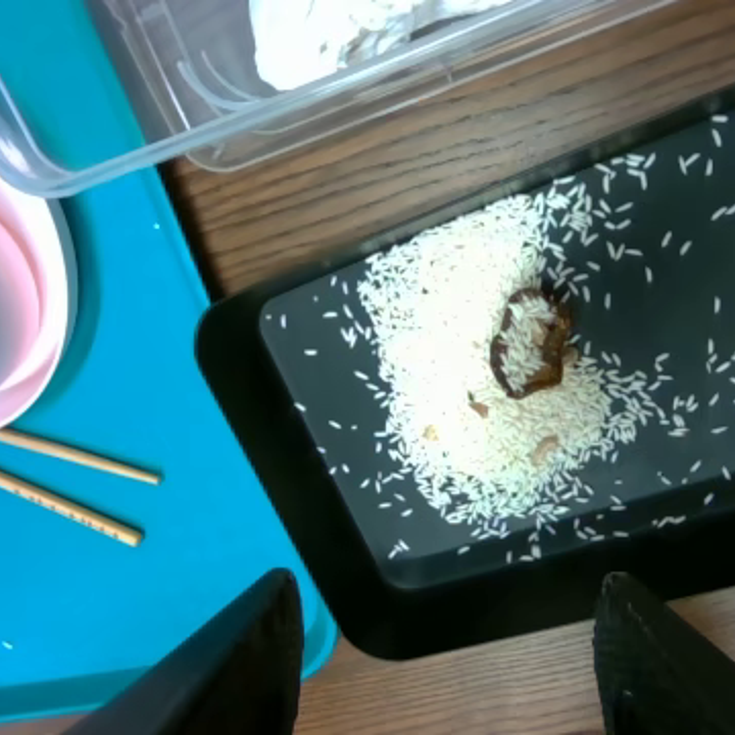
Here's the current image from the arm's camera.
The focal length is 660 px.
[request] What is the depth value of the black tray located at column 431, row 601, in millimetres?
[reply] 336 millimetres.
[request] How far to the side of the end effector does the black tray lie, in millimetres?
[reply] Left: 8 millimetres.
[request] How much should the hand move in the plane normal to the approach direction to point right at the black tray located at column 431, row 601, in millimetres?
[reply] Left: 8 millimetres and down: 177 millimetres.
